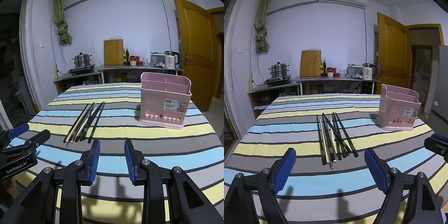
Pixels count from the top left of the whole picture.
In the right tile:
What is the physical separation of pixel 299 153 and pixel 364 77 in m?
1.40

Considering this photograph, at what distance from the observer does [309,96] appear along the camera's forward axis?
2.077ft

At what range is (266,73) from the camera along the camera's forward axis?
140.4 cm

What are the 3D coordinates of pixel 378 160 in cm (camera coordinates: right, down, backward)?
(3.9, 4.4, -8.4)

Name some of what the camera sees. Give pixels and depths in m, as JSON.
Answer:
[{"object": "pink divided utensil basket", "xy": [399, 110], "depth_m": 0.306}, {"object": "steamer pot", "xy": [279, 69], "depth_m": 1.190}, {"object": "wooden cutting board", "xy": [311, 63], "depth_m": 1.496}, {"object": "white kettle", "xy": [368, 71], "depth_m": 1.342}, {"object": "striped tablecloth", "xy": [280, 127], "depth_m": 0.322}, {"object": "steel counter", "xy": [337, 79], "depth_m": 1.307}]

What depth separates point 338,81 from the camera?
1.66 m

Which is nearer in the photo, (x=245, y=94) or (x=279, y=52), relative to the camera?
(x=245, y=94)

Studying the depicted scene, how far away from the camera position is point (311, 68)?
4.992ft

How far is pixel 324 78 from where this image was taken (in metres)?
1.34

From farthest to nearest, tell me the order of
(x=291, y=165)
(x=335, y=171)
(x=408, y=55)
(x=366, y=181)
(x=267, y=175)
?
(x=408, y=55) > (x=335, y=171) > (x=366, y=181) > (x=291, y=165) > (x=267, y=175)

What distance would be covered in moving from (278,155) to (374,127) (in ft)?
1.00

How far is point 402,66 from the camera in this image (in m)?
1.53

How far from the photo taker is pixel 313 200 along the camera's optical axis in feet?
0.43

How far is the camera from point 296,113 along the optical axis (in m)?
0.42

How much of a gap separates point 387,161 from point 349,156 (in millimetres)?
95

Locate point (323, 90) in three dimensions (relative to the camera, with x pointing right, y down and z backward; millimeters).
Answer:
(-200, -340, -1648)

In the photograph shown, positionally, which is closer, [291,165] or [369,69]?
[291,165]

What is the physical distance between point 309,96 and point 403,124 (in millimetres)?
525
